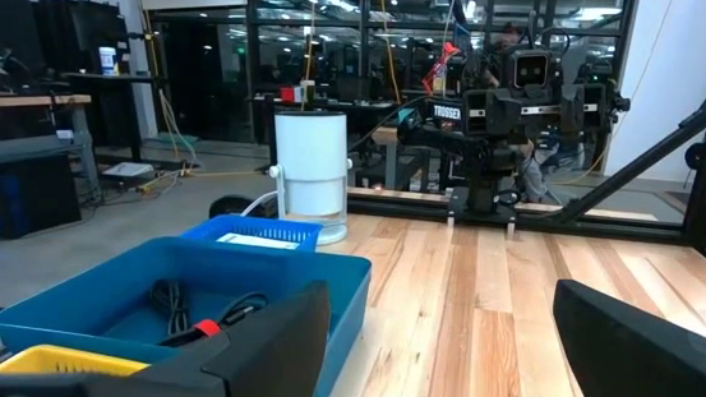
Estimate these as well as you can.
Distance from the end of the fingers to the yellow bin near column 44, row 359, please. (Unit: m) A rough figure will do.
0.31 meters
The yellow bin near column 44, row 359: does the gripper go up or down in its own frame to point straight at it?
down
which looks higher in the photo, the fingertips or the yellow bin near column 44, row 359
the fingertips
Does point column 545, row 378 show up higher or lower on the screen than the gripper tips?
lower
